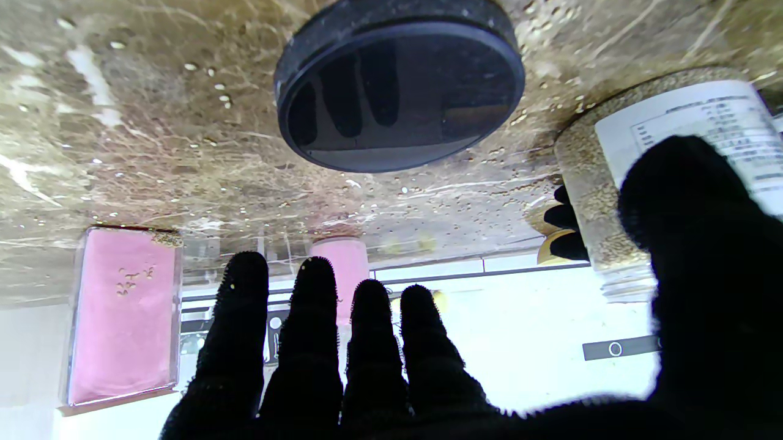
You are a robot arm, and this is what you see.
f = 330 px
- Estimate the offset from the camera to the black lid in inches, expressed along x right, y down, z forward.
= [0.2, -1.7, 3.9]
